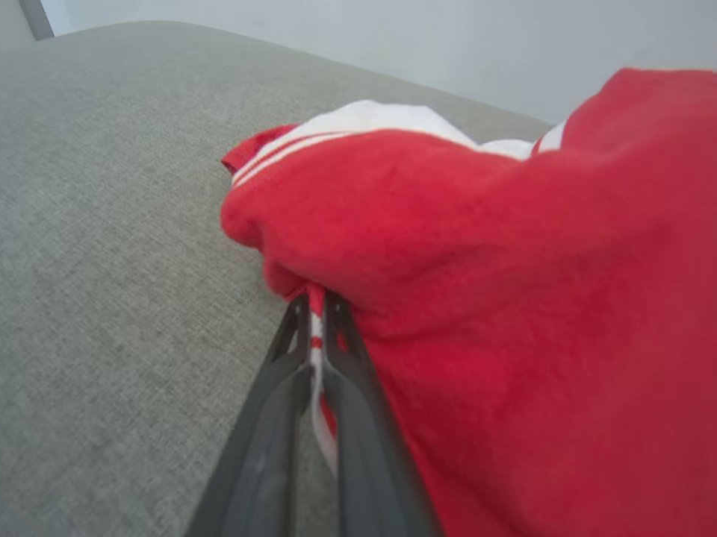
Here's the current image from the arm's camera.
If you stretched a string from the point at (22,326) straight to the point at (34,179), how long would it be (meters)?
0.092
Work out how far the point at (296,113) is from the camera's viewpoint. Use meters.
0.227
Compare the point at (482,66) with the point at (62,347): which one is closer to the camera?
point at (62,347)
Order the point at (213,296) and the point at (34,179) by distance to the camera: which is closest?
point at (213,296)
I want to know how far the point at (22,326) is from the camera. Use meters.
0.114
